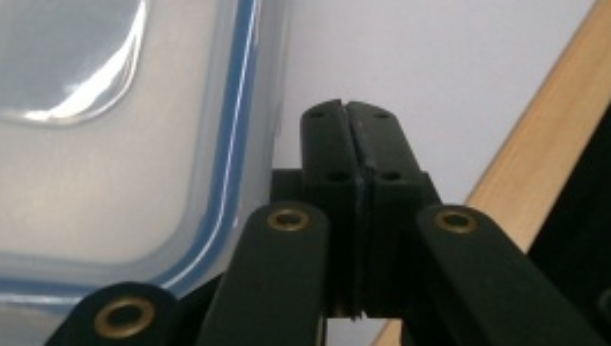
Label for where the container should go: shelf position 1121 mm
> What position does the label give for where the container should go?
The label gives a shelf position of 1121 mm.
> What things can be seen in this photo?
Clear plastic container, black gripper, white surface, wooden edge
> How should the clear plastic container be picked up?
Grip it gently but firmly by its sides and keep it level.
> Checking: how far is the box at column 28, row 77 from my camera right now?
14.7 centimetres
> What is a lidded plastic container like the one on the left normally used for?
Storing food
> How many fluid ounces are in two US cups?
16 fluid ounces
> Tell me how far into the scene the point at column 65, row 95 sits, measured from the camera.
14.8 centimetres
